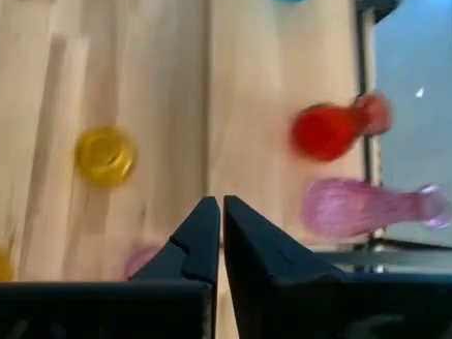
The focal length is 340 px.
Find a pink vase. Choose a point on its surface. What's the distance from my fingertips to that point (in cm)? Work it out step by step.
Where the fingertips would meet: at (222, 209), depth ≈ 10.9 cm
Pink vase: at (351, 208), depth ≈ 32.3 cm
Forward = object depth - fingertip depth = 32.3 - 10.9 = 21.4 cm
Right of the fingertips ≈ 14.6 cm
Down from the fingertips ≈ 3.5 cm
Straight-line distance = sqrt(forward^2 + right^2 + down^2) = sqrt(21.4^2 + 14.6^2 + 3.5^2) = 26.1 cm
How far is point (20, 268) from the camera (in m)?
0.356
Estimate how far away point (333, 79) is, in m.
0.426
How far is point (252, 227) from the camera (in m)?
0.080
